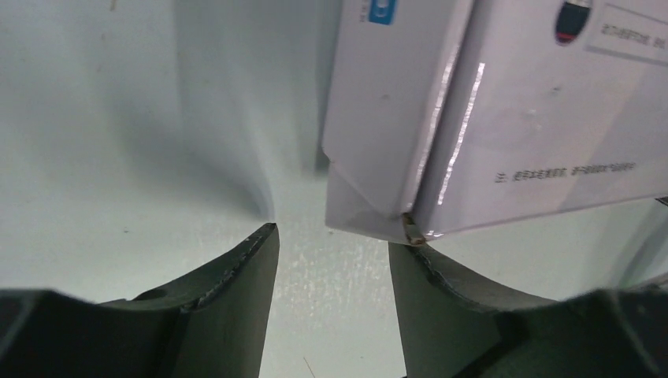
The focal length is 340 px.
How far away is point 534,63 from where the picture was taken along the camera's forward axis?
87 millimetres

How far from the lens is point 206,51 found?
0.11 metres

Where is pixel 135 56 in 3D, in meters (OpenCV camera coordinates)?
(-0.063, -0.042, 0.105)

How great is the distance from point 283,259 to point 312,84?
87 mm

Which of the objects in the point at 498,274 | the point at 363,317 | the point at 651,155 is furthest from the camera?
the point at 498,274

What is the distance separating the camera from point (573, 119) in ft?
0.34

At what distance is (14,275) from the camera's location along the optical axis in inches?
4.78

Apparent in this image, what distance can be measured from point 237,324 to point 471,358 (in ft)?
0.18

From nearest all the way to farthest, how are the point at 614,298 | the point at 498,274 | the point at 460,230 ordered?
the point at 614,298
the point at 460,230
the point at 498,274

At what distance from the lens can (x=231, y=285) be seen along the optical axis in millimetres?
82

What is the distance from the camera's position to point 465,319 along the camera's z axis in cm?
6.1

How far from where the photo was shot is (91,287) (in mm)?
136

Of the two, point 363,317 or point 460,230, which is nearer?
point 460,230

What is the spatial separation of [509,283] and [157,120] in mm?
288

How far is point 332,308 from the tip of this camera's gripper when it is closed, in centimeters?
7.7

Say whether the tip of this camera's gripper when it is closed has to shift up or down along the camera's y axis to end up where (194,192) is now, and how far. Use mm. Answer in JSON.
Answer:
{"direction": "up", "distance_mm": 18}

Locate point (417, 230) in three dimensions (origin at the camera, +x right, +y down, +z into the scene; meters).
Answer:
(0.023, 0.012, 0.099)

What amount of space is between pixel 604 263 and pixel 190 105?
1.398 ft

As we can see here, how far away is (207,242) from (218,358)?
0.08 meters

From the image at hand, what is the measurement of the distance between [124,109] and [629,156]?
18.9 cm

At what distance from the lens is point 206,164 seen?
13.1 cm

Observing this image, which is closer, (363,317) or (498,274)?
(363,317)

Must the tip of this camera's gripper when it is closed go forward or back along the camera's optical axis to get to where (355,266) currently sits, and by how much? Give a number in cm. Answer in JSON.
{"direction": "forward", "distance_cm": 4.6}

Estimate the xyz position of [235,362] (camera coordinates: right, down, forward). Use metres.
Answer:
(-0.026, 0.044, 0.086)

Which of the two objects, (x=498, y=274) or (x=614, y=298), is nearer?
(x=614, y=298)

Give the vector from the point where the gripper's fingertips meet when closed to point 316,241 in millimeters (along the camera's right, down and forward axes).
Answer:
(-9, 8, 25)

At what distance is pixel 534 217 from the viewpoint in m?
0.12
